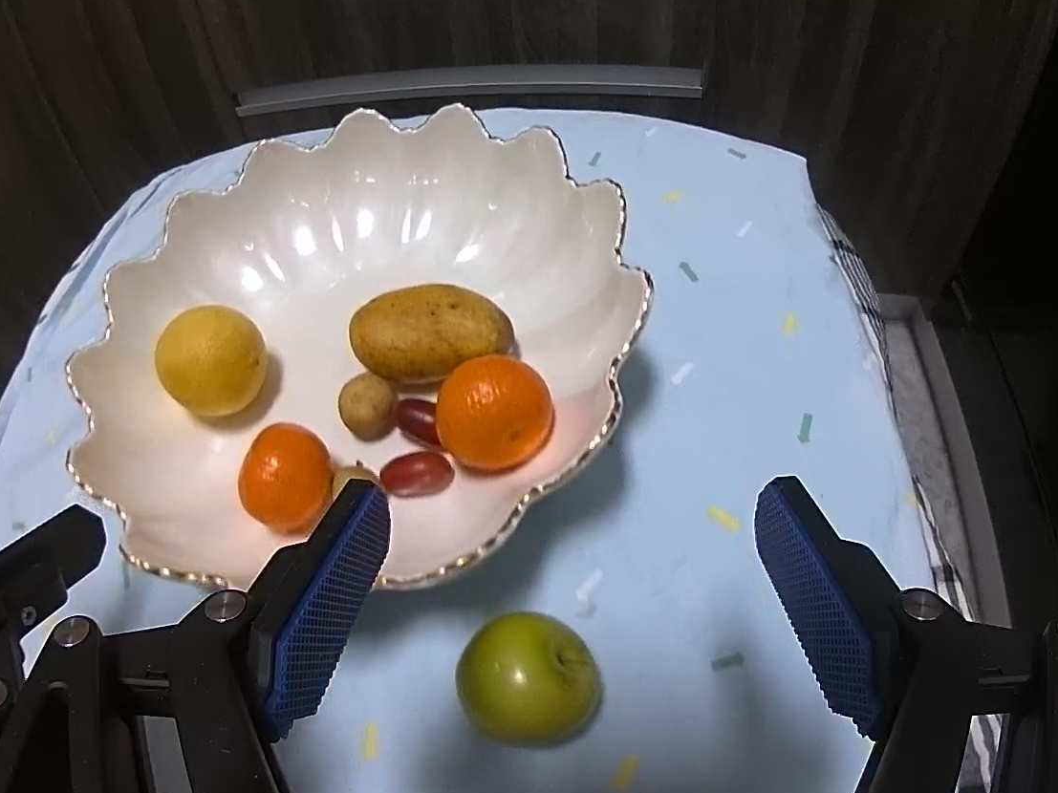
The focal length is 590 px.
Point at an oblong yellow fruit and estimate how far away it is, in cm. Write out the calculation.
Location: (411, 334)
Opposite edges: (353, 351), (504, 313)
Span in pixels = √((504 − 353)² + (351 − 313)²) = 156 px
Actual span ≈ 7.1 cm
Depth = focal length × actual span / span in pixels = 590 × 7.1 / 156 = 26.9 cm
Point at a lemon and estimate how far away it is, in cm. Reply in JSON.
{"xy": [209, 352], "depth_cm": 23.4}
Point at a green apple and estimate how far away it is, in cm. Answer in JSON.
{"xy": [528, 679], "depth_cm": 16.0}
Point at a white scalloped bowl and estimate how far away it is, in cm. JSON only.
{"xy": [315, 231], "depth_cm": 32.7}
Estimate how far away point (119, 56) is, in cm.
55.9
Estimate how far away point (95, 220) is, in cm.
75.5
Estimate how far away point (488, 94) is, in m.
0.62
